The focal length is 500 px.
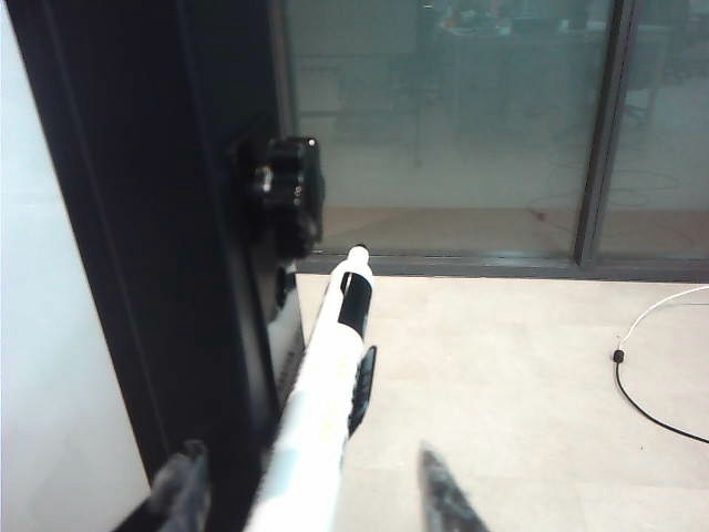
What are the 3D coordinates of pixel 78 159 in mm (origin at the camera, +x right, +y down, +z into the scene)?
(-46, -17, 82)

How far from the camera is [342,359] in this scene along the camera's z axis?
12.0cm

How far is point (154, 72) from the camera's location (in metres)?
0.071

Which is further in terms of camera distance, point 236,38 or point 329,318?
point 329,318

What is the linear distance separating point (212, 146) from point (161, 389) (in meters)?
0.051

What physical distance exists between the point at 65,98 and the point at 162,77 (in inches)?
0.68

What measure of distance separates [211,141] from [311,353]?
0.200 ft

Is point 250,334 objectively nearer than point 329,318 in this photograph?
Yes

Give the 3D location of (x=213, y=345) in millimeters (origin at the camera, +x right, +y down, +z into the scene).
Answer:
(-27, 15, 93)

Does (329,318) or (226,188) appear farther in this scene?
(329,318)

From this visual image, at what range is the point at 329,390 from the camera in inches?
4.37

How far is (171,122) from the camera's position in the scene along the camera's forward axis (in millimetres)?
74

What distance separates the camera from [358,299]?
0.467ft

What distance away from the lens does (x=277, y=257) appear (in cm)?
10.1

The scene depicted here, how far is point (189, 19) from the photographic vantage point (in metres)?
0.069

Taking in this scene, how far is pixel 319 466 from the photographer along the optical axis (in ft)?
0.315

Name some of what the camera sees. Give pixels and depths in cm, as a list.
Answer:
- pen (322, 409): 10.7 cm

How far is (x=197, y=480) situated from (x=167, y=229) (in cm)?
4.4
